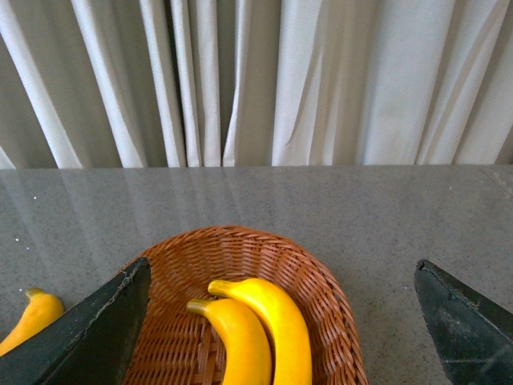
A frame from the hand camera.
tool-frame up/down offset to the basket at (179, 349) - 221 millimeters down
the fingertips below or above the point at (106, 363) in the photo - above
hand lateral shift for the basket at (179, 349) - 86 millimeters to the left
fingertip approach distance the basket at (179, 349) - 121 millimeters
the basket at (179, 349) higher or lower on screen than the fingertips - lower
